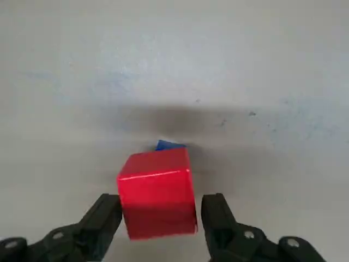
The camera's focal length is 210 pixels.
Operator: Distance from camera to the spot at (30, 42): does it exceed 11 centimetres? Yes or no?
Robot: yes
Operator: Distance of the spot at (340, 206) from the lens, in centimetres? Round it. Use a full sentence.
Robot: The z-distance from the camera to the spot at (340, 206) is 25 centimetres.
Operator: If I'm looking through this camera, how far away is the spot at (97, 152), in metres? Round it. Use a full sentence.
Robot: The range from the camera to the spot at (97, 152) is 0.24 metres.
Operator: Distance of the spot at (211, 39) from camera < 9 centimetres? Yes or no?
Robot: no
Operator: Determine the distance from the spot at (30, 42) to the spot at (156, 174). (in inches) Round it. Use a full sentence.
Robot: Measured point to point, the spot at (30, 42) and the spot at (156, 174) are 8 inches apart.
